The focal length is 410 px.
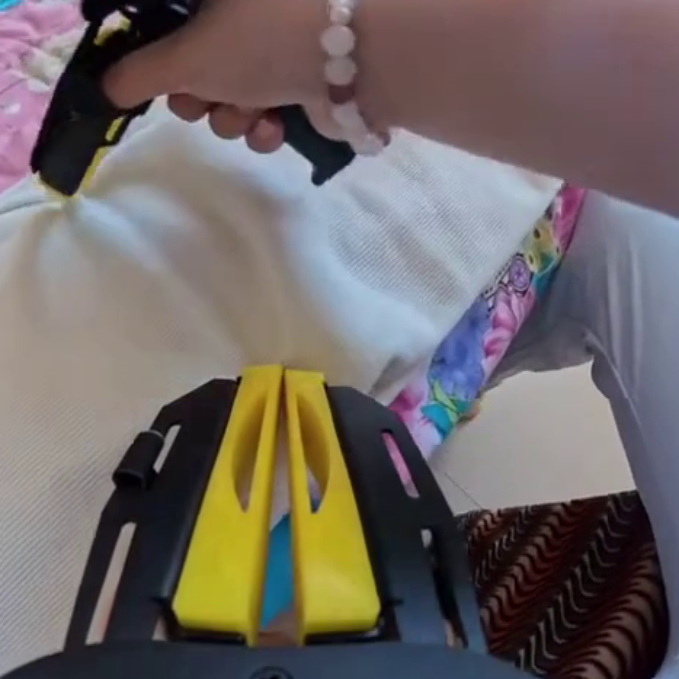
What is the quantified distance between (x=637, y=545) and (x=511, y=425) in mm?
574

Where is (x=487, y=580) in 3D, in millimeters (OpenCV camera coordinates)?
(178, 271, 407)

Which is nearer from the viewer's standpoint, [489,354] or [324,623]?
[324,623]

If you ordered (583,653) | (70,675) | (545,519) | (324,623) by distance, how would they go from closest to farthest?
(70,675) < (324,623) < (583,653) < (545,519)

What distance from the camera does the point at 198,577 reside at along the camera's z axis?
6.0 cm

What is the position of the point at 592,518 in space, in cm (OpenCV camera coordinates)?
(25.0, 16.6, 33.4)

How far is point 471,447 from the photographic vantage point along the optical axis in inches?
30.89

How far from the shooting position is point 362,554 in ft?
0.227

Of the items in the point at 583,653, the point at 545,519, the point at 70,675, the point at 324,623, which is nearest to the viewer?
the point at 70,675

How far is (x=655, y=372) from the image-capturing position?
0.254 meters

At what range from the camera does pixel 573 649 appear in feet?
0.730

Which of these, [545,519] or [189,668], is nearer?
[189,668]

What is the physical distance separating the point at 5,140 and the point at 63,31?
0.234 m

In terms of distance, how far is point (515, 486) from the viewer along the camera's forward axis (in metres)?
0.752

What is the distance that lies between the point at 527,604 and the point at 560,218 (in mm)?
360

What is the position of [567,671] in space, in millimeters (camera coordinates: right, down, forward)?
(172, 229, 208)

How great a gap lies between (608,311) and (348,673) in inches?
13.90

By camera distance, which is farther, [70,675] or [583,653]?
[583,653]

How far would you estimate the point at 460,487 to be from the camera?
2.443 ft

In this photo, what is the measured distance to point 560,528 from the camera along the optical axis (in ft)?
1.211

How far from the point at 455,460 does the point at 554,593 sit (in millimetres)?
477

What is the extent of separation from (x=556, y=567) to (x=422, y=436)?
219 mm

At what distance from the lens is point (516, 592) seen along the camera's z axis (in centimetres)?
34.4
